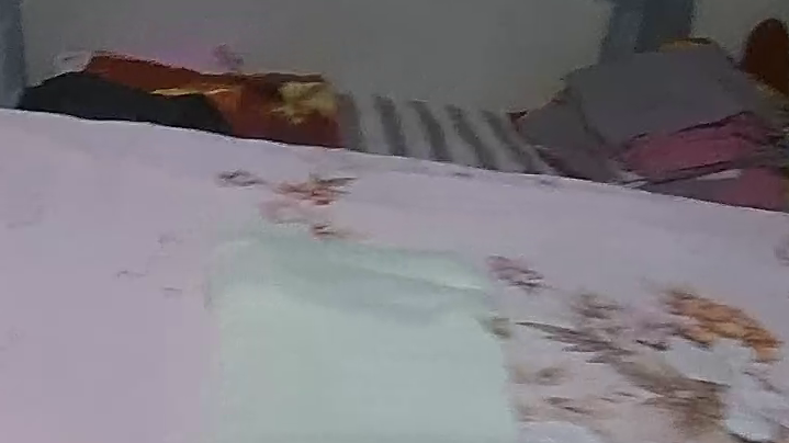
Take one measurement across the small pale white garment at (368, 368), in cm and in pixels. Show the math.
Real size ≈ 16.7 cm
Edge pixels: (216, 366), (507, 370)
Size in the image = sqrt((507 - 216)^2 + (370 - 366)^2) = 291 px
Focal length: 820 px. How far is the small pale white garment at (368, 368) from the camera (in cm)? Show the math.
Depth = focal length * real size / size in the image = 820 * 16.7 / 291 = 47.1 cm
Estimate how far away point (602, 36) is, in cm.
213.2
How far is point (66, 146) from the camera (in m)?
0.769
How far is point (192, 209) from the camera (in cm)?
68.0
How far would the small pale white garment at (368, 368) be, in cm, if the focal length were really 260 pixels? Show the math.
Depth = focal length * real size / size in the image = 260 * 16.7 / 291 = 14.9 cm
